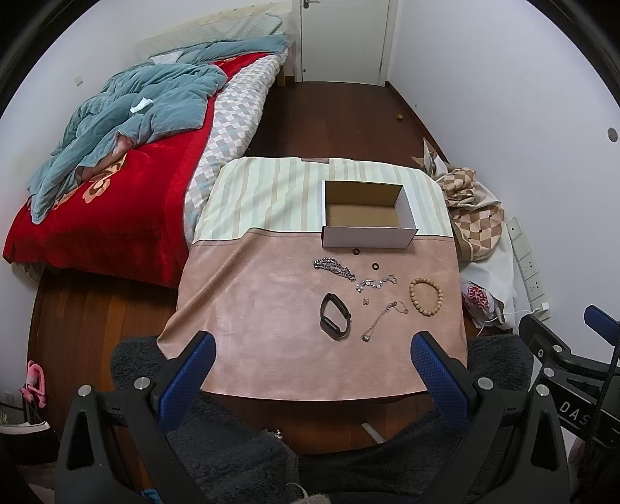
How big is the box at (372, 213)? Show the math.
Real span: about 19.0 cm
Opposite edges: (322, 213), (412, 214)
Apparent span = sqrt((412 - 322)^2 + (214 - 213)^2) = 90 px
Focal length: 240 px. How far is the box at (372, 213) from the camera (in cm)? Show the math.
Depth = focal length * real span / apparent span = 240 * 19.0 / 90 = 50.7 cm
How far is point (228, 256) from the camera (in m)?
0.432
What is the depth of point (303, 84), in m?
1.848
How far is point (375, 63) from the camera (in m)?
1.666
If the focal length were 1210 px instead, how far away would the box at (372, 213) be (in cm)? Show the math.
Depth = focal length * real span / apparent span = 1210 * 19.0 / 90 = 255.4 cm
